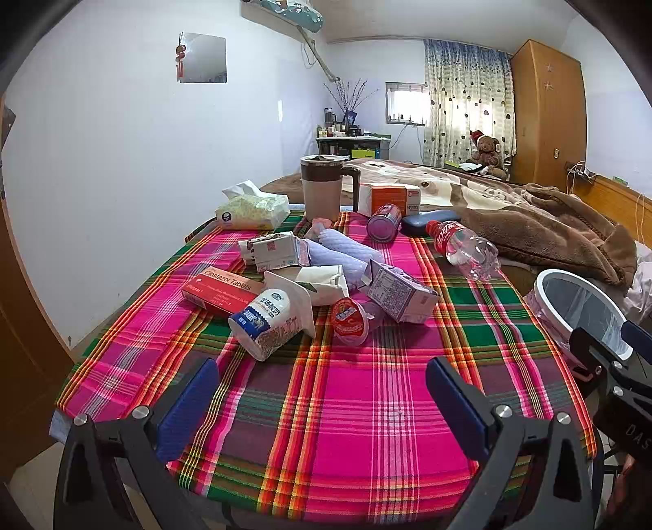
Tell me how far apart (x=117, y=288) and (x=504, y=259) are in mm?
1629

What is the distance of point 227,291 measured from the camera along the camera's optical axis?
282mm

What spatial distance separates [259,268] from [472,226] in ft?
2.163

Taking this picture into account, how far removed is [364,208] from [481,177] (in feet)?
5.490

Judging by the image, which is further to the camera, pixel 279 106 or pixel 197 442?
pixel 279 106

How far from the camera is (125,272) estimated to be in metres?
0.983

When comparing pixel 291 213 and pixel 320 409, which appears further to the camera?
pixel 291 213

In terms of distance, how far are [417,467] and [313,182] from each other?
1.524ft

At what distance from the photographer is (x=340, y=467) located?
0.135m

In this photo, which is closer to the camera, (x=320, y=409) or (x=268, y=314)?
(x=320, y=409)

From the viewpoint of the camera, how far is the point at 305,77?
5.938ft

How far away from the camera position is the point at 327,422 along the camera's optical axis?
6.52 inches

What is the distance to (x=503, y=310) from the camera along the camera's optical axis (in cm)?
25.8

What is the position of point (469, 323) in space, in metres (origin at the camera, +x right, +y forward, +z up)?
(0.164, 0.247, -0.042)

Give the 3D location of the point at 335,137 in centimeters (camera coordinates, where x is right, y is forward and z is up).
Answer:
(12.9, 228.5, 155.3)

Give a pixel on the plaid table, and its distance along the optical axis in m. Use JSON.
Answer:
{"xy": [367, 407], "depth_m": 0.175}

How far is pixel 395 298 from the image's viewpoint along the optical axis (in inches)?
8.98

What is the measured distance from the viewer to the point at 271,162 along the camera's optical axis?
1816 millimetres

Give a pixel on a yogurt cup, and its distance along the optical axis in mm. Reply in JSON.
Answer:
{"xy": [265, 322], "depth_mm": 199}
